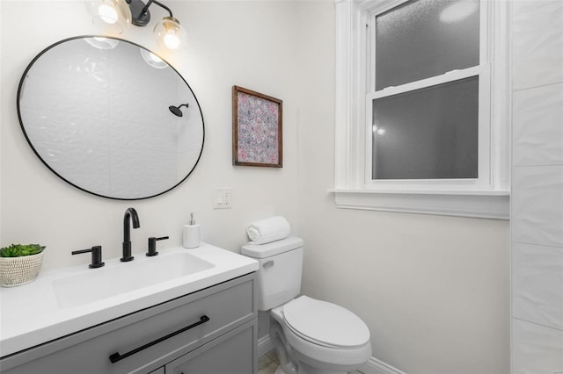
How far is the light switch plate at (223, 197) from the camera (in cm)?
147.1
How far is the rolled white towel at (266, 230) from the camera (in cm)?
157.2
